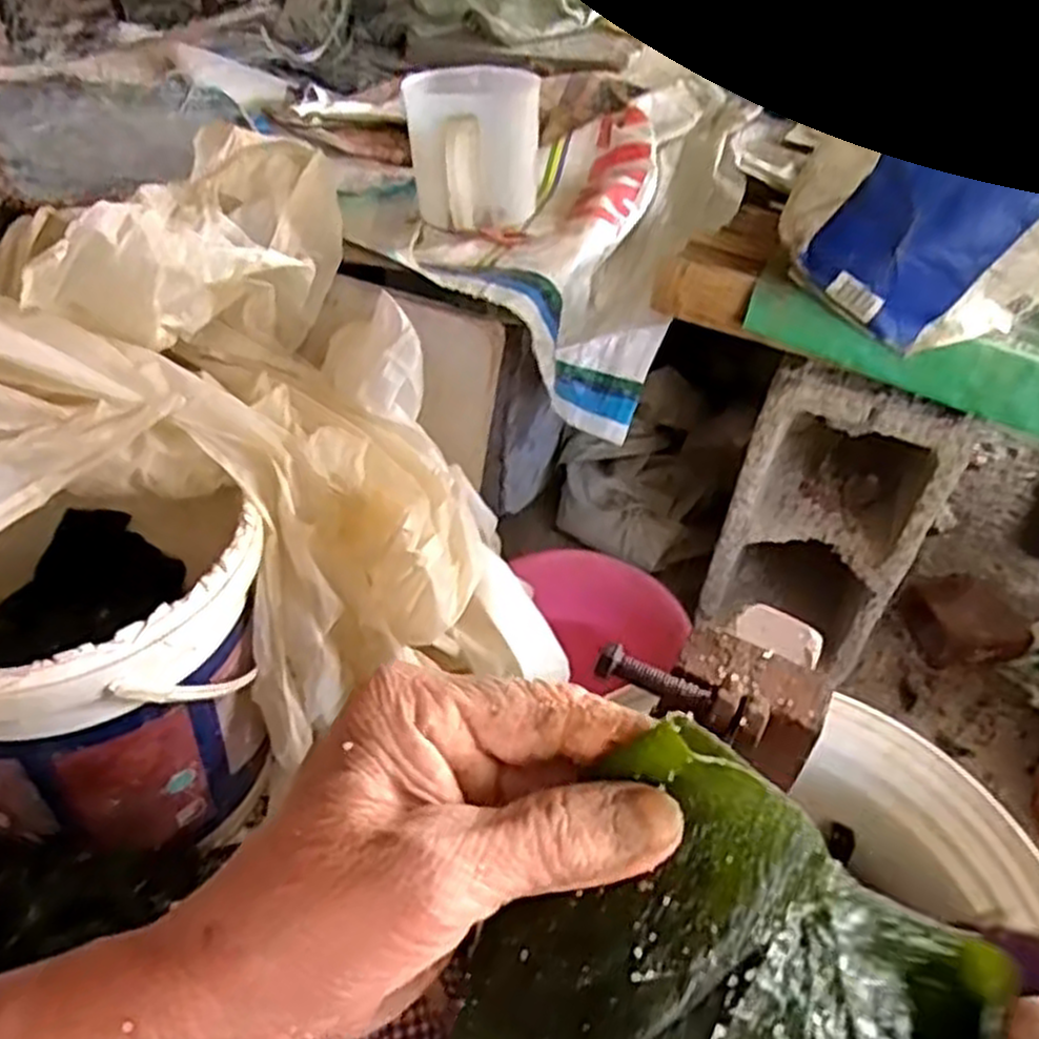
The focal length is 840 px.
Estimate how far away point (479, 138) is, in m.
0.80
